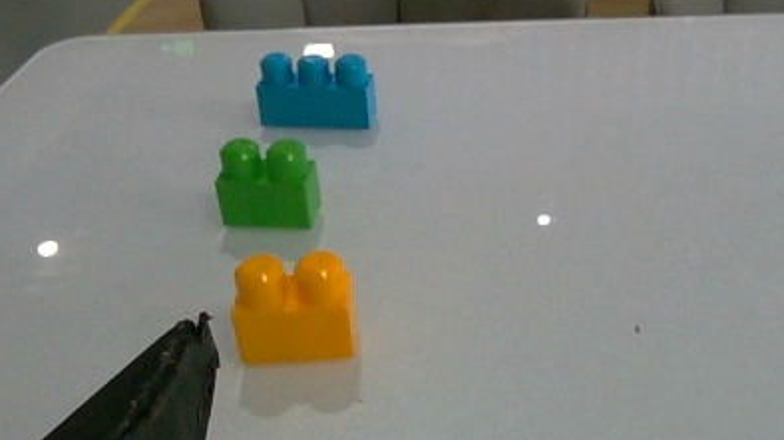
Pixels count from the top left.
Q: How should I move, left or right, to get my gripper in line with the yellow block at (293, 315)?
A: Left.
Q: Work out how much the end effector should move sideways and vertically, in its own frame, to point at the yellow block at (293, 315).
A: Left 8.7 centimetres, down 22.3 centimetres.
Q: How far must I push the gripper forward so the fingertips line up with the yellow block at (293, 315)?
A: Approximately 24.3 centimetres.
